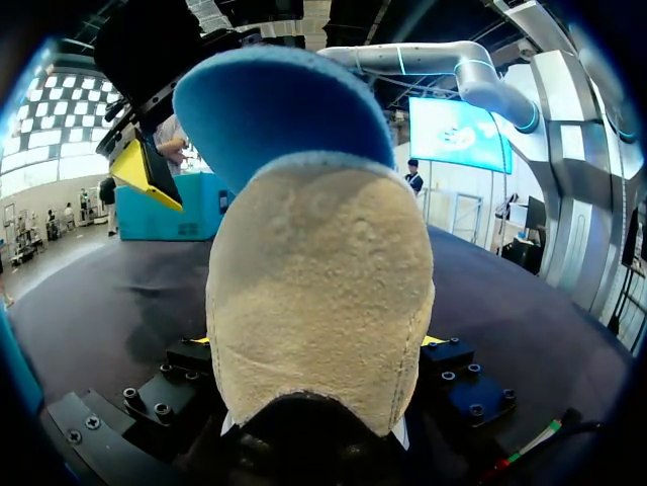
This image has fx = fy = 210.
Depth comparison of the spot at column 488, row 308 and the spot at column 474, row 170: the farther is the spot at column 474, row 170.
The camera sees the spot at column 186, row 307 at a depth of 17.6 cm.
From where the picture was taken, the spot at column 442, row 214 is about 325.2 cm away.
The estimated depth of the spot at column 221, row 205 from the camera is 46.2 cm.
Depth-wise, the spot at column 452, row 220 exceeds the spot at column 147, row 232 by 254.3 cm.
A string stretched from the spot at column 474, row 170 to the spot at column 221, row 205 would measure 353.1 cm.
